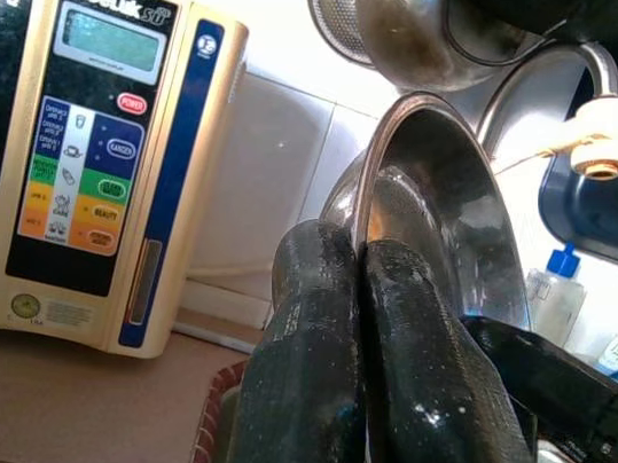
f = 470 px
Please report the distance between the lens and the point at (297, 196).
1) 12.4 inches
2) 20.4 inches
2
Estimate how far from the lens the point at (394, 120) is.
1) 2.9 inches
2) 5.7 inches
2
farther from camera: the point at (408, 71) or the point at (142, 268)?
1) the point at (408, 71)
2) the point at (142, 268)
1
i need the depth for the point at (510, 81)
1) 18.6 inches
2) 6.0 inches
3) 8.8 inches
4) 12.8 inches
1
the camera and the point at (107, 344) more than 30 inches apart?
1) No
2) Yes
1
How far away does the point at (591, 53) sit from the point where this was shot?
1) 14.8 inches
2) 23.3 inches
1
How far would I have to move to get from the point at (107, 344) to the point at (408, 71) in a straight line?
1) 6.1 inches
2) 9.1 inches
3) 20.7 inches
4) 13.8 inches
4
